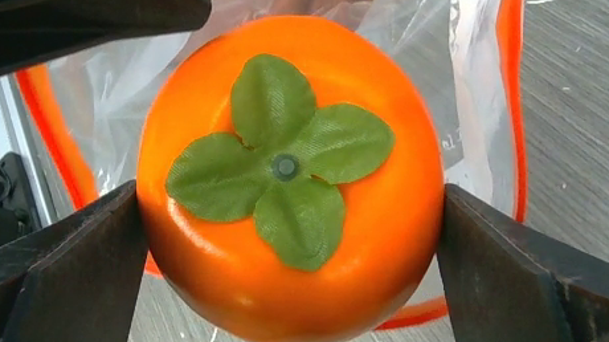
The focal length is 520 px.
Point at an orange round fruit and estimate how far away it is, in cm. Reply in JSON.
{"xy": [224, 271], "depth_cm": 11.4}
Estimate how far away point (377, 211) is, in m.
0.117
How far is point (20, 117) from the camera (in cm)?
54.4
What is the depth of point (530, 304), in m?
0.087
